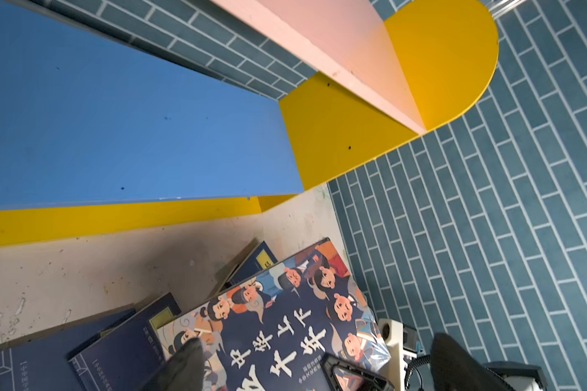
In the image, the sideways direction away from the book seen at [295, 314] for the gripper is right.
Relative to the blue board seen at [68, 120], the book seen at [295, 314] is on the right in the image.
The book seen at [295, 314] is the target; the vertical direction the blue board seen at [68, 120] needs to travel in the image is down.
